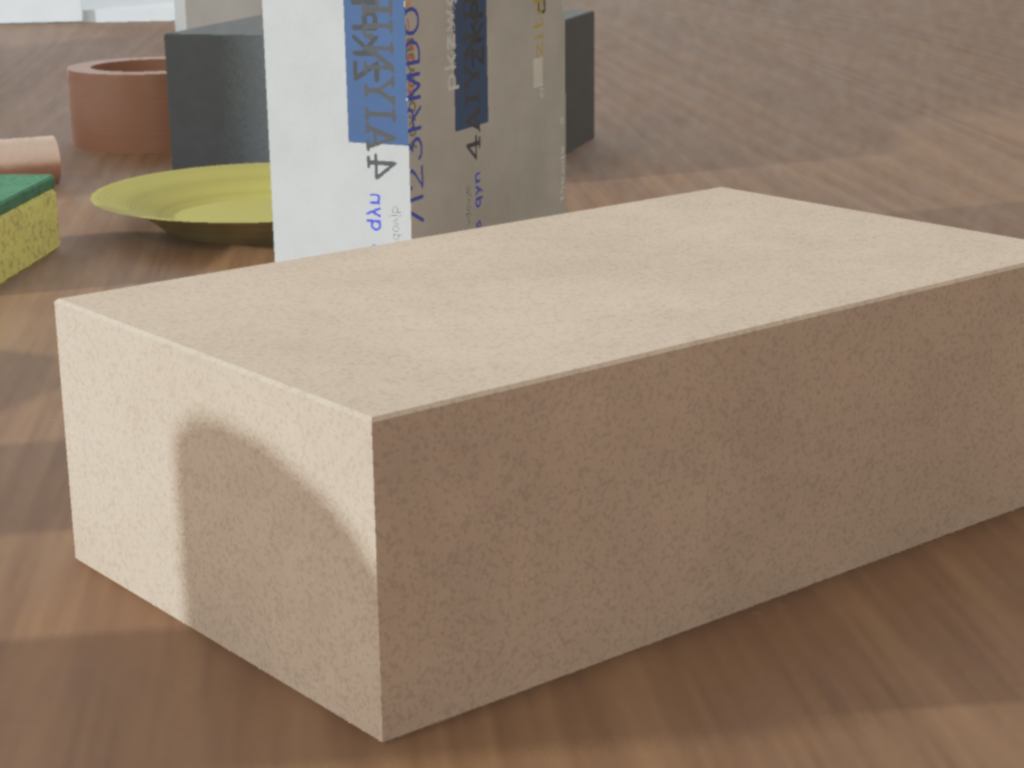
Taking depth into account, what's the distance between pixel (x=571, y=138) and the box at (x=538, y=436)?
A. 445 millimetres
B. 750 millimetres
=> B
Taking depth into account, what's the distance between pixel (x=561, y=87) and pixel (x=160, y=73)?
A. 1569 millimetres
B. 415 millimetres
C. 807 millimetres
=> B
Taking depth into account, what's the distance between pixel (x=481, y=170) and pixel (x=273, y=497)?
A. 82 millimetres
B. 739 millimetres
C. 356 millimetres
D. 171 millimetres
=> C
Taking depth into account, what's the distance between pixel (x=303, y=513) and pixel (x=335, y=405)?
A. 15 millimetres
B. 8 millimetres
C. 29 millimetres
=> C
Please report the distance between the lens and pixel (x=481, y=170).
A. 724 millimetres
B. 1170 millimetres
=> A
